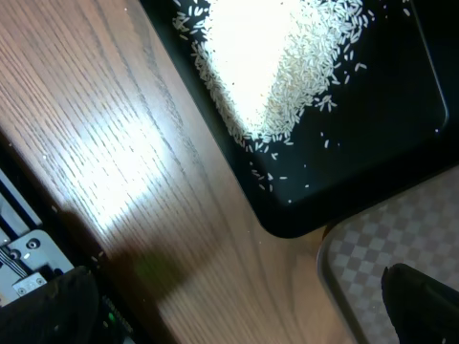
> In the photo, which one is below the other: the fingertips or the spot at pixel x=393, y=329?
the spot at pixel x=393, y=329
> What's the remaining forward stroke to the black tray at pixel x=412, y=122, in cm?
about 17.5 cm
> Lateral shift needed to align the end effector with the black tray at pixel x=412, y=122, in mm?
right by 144 mm
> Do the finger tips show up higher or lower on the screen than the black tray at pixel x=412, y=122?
lower
